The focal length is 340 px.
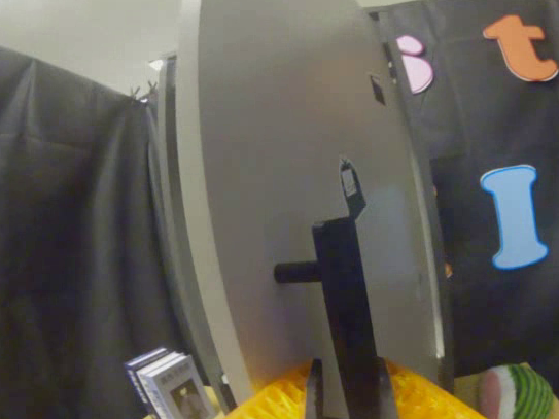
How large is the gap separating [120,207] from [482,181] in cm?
123.9

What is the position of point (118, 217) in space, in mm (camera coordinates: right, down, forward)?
(-612, 26, 1176)

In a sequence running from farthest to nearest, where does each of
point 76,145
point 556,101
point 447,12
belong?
point 76,145 → point 447,12 → point 556,101

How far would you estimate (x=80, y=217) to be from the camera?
102.7 centimetres

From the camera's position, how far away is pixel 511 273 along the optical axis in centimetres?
80.1

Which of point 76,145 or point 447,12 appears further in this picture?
point 76,145

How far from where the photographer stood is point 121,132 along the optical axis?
1.27 m

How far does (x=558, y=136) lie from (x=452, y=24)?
0.54m

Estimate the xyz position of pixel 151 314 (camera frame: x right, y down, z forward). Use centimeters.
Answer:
(-50.8, 44.3, 117.8)

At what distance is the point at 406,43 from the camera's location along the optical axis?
2.996ft

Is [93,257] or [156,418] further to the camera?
[93,257]

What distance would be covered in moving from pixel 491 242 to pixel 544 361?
53.2cm

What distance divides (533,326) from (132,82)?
214.0 cm

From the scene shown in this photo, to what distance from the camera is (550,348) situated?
2.390 feet

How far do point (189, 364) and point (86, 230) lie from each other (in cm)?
61.3

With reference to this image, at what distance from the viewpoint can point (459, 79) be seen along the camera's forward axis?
0.84 meters

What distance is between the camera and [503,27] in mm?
754

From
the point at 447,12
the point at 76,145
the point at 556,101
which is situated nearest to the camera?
the point at 556,101

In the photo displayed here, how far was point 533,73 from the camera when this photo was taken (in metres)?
0.73

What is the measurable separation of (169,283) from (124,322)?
0.29m

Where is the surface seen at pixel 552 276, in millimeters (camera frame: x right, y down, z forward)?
(788, 219, 733)

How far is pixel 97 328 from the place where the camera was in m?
0.95
